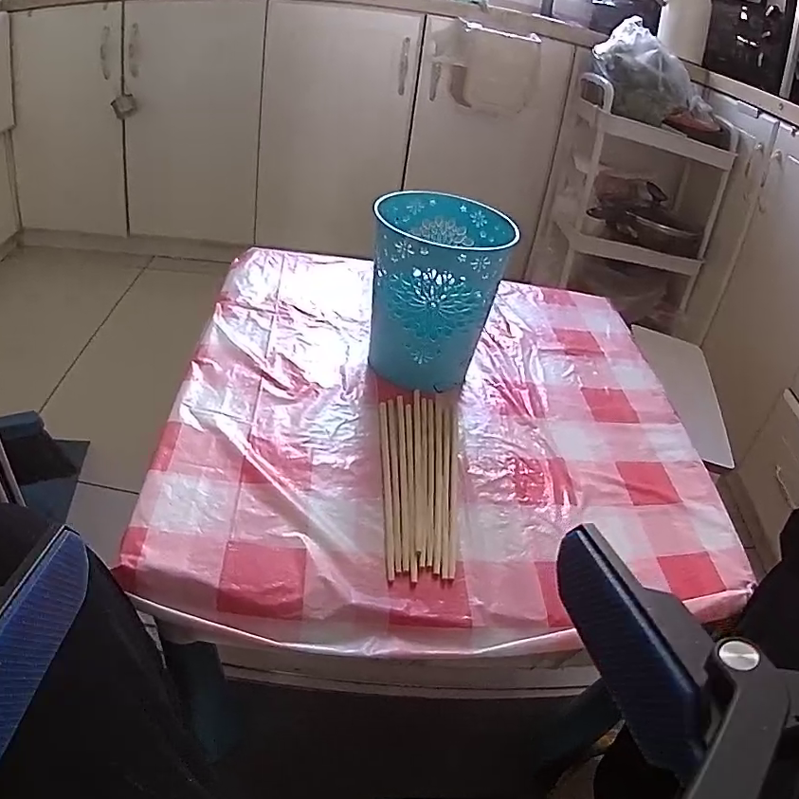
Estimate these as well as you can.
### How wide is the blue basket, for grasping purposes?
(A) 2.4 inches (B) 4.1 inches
(B)

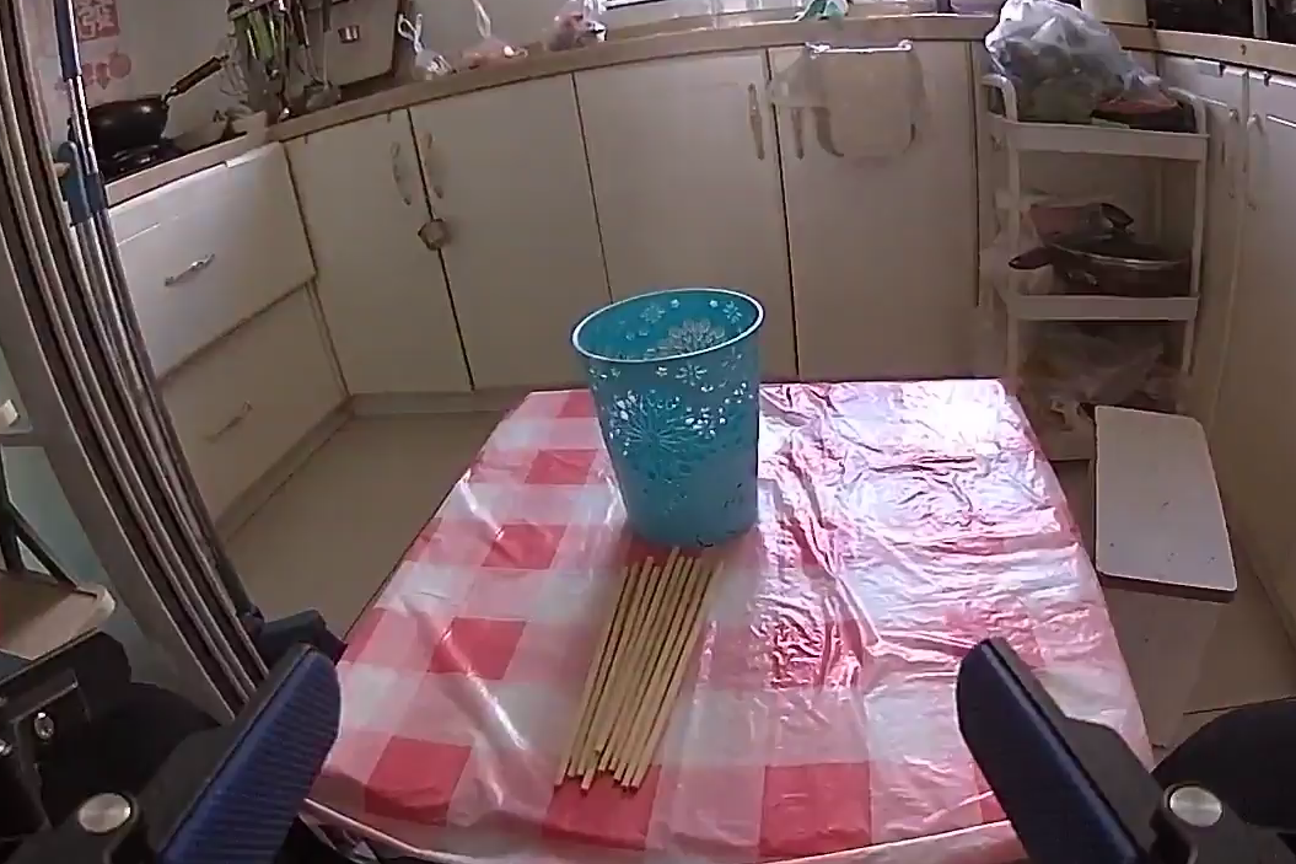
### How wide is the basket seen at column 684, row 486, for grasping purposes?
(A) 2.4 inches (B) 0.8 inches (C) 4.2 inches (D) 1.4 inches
(C)

